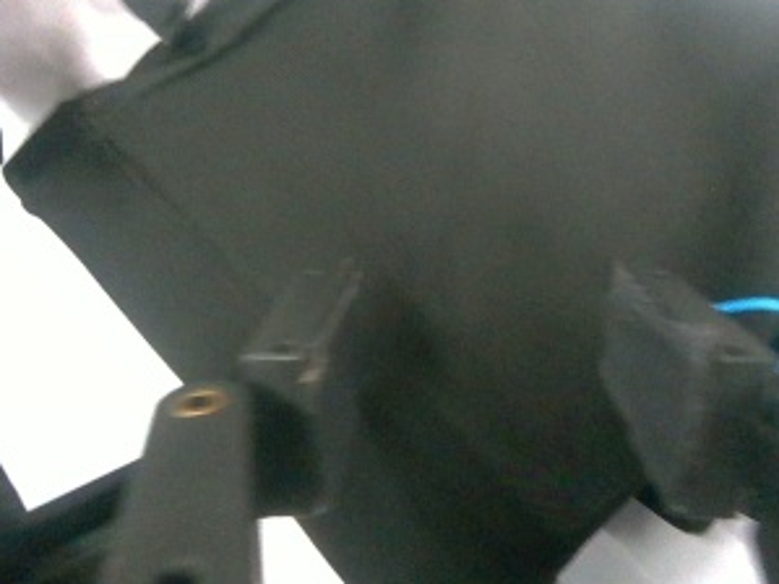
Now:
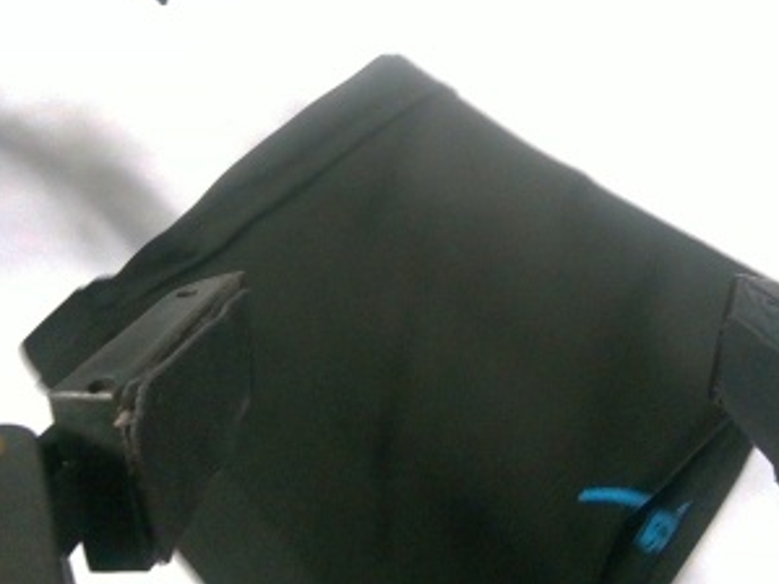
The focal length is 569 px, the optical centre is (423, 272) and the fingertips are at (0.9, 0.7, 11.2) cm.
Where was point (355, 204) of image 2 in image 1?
out of view
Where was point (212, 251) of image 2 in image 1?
[227, 42]
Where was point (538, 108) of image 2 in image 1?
out of view
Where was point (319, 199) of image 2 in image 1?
out of view
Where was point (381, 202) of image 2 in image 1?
out of view
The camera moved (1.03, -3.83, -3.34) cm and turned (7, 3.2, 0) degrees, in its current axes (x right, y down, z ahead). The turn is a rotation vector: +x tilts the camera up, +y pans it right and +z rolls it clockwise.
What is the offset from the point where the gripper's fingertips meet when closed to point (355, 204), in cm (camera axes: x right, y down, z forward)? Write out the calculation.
In image 1: out of view, so can't triangulate
Depth ≈ 22.2 cm
Right of the camera = (x - centre x) · depth / focal length = (355 - 423) · 22.2 / 569 = -2.7 cm
Down from the camera = (y - centre y) · depth / focal length = (204 - 272) · 22.2 / 569 = -2.7 cm
From the fingertips = (right, down, depth) - fingertips = (-2.7, -2.7, 22.2) - (0.9, 0.7, 11.2) = (-3.6, -3.4, 11.0) cm
If I closed now, would that point be between the fingertips? no
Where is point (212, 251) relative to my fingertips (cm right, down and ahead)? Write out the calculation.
In image 1: (227, 42)
Lens distortion: small
With the camera's turn undone = (227, 42) rotated by (-7, -3.2, 0) degrees = (200, 116)
Shift in y = 116 - 251 = -135 px
Pixels from centre = 116 - 272 = -156 px
Depth = (focal length · move down - pixels from centre · move ahead) / shift = (569 · (-3.83) - (-156) · (-3.34)) / (-135) = (-2179.27 - 521.04) / (-135) = -2700.31 / (-135) = 20.0 cm
Right of the camera = (x - centre x) · depth / focal length = (212 - 423) · 20.0 / 569 = -7.4 cm
Down from the camera = (y - centre y) · depth / focal length = (251 - 272) · 20.0 / 569 = -0.7 cm
From the fingertips = (right, down, depth) - fingertips = (-7.4, -0.7, 20.0) - (0.9, 0.7, 11.2) = (-8.3, -1.4, 8.8) cm
If I closed now, would that point be between the fingertips? no
